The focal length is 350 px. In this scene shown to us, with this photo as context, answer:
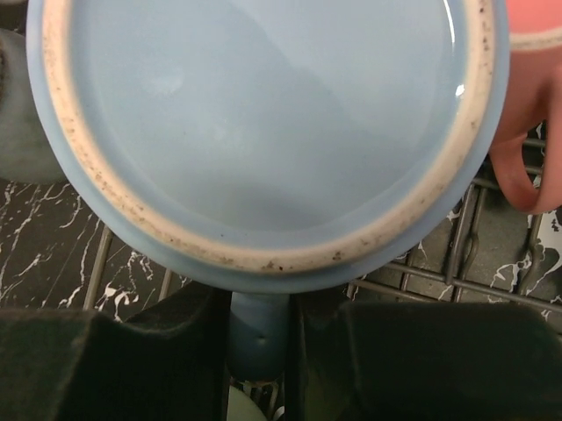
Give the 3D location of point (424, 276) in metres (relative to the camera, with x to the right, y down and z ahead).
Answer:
(0.079, 0.035, 0.191)

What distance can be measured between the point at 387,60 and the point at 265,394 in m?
0.21

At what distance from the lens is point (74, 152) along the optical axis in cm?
7.0

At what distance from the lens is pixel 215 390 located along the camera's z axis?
3.50 inches

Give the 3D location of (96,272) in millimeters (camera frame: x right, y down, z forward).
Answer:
(-143, 45, 265)

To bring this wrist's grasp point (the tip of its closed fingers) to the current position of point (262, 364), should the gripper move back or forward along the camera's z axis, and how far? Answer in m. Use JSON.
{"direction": "back", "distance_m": 0.056}

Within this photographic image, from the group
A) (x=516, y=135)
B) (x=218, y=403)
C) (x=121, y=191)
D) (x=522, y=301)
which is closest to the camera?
(x=121, y=191)

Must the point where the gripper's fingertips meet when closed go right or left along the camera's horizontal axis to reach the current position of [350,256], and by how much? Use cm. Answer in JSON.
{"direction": "right", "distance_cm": 2.2}

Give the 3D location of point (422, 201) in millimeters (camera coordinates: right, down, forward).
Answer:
(29, -3, 72)

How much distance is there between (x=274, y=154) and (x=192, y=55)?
29 mm

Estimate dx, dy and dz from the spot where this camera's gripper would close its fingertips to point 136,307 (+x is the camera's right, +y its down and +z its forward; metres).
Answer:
(-0.099, 0.052, 0.103)

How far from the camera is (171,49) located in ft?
0.25

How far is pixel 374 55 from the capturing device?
0.07 meters

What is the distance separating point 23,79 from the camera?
195 millimetres

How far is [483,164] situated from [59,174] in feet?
0.89

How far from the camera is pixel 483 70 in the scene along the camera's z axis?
0.229 ft

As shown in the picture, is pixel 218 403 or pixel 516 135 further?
pixel 516 135

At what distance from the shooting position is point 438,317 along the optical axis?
34mm

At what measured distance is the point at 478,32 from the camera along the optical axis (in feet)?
0.23

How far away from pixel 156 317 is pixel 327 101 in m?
0.06

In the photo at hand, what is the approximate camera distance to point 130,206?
0.07m

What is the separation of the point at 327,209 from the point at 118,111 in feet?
0.16

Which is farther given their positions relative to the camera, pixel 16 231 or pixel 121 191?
pixel 16 231

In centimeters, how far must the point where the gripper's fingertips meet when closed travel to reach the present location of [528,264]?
14.6

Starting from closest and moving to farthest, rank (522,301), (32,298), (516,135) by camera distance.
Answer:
(516,135) → (522,301) → (32,298)

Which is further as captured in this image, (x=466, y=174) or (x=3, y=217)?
(x=3, y=217)

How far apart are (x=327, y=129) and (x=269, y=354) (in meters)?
0.06
